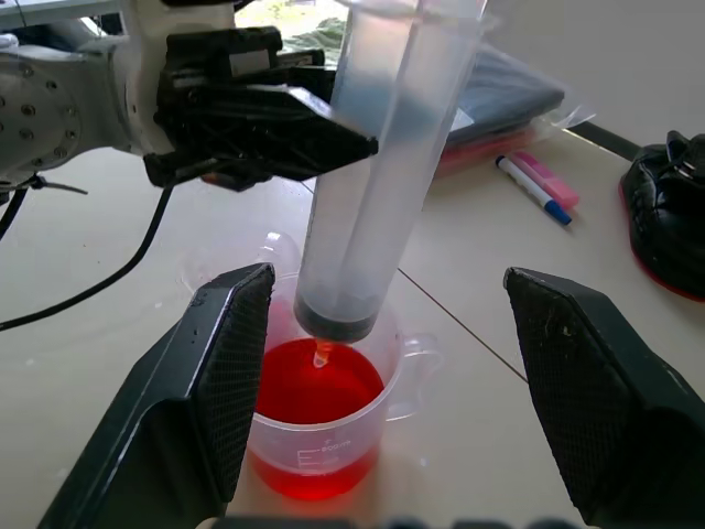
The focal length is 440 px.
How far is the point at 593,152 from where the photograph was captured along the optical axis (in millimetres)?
579

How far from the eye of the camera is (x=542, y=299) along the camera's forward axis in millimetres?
84

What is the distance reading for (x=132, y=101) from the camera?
17.4 cm

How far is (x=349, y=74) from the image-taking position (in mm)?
128

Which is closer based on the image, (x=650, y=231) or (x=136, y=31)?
(x=136, y=31)

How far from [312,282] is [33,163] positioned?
0.158 m

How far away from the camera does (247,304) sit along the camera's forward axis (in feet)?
0.265

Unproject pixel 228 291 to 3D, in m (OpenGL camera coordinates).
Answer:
(-0.021, -0.005, -0.077)

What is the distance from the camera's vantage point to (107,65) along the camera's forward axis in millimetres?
197

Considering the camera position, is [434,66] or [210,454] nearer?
[210,454]

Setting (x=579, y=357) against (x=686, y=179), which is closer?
(x=579, y=357)

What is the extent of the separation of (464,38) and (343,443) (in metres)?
0.173

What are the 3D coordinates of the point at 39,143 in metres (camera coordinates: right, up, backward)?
(-0.149, 0.058, -0.208)

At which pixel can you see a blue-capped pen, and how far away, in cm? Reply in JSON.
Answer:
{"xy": [532, 190], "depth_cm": 49.8}

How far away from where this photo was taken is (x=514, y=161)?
0.536m

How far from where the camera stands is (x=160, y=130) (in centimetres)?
18.0

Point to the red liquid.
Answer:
(315, 396)

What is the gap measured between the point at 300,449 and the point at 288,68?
169 mm
